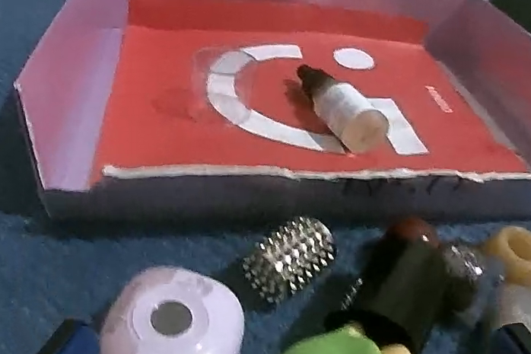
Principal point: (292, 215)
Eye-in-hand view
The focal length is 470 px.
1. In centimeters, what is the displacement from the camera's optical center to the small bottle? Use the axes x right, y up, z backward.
[3.0, 4.8, -26.1]
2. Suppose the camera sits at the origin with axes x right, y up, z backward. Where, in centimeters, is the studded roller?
[-0.1, -2.6, -17.3]
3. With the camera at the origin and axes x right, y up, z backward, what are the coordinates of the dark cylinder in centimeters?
[3.7, -3.6, -15.3]
